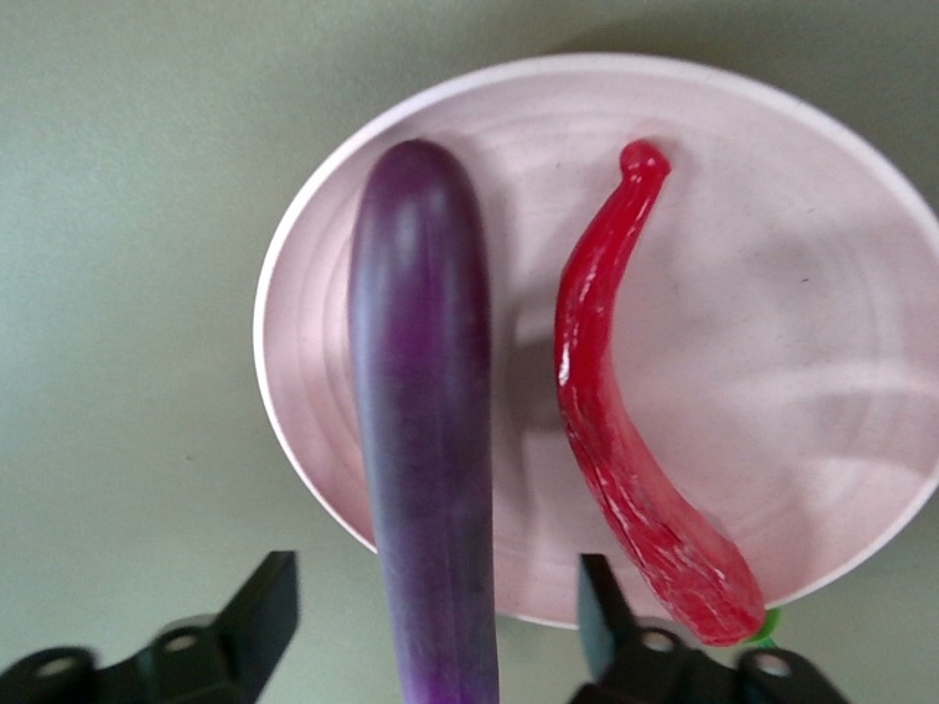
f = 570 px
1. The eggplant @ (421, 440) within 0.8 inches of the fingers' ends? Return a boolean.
False
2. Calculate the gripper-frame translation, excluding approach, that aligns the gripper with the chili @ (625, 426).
Right by 2.2 inches; up by 1.6 inches.
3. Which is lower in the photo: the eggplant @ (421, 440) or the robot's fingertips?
The robot's fingertips.
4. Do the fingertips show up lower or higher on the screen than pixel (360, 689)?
Higher.
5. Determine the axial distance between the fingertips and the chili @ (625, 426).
0.5 inches.
